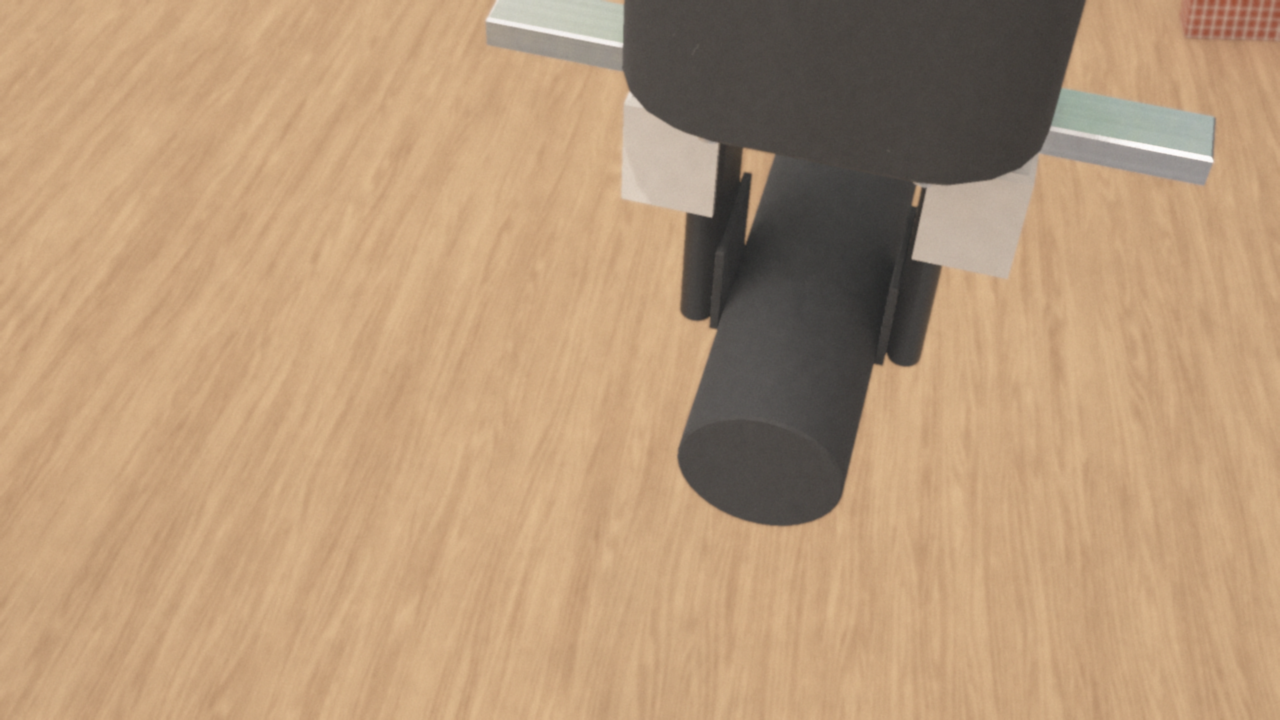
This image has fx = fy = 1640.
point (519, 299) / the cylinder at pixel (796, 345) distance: 1962 mm.
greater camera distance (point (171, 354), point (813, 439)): Point (171, 354).
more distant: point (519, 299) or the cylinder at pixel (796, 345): Point (519, 299).
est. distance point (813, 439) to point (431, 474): 1702 mm.
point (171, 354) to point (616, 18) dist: 1985 mm.
